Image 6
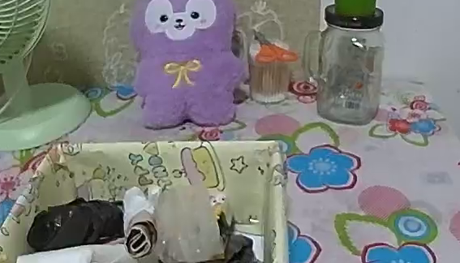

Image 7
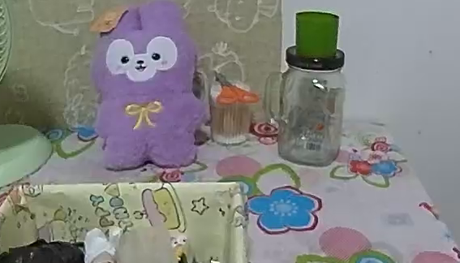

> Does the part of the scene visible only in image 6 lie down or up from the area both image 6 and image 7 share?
down
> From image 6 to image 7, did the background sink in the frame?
yes
